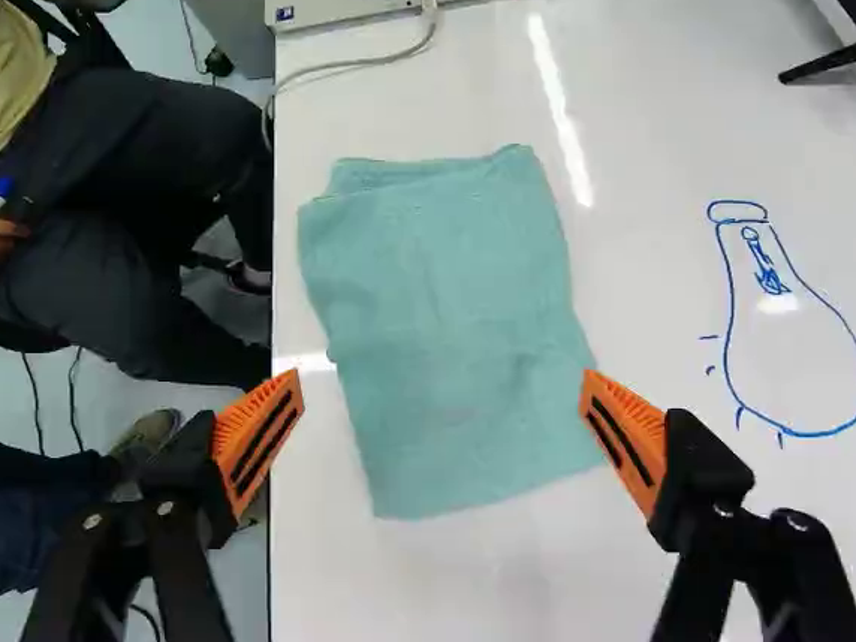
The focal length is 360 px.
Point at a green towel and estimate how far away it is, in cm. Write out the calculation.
Pixel: (443, 303)
Edges: (412, 162), (490, 503)
Apparent size = sqrt((490 - 412)^2 + (503 - 162)^2) = 350 px
Actual size ≈ 24.3 cm
Distance from the camera = focal length * actual size / apparent size = 360 * 24.3 / 350 = 25.0 cm
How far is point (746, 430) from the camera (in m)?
0.218
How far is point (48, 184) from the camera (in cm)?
51.1
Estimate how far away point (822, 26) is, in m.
0.318
